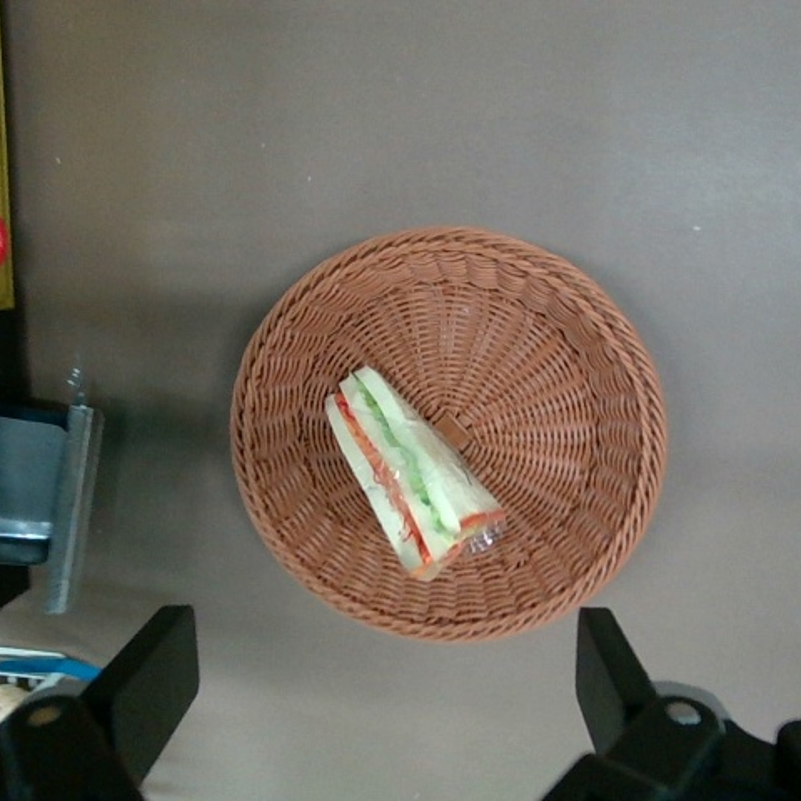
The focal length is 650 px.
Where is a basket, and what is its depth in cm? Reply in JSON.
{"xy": [493, 334], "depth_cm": 45.2}
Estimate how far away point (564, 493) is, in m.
0.480
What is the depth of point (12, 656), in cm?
57.3
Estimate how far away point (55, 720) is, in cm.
10.3
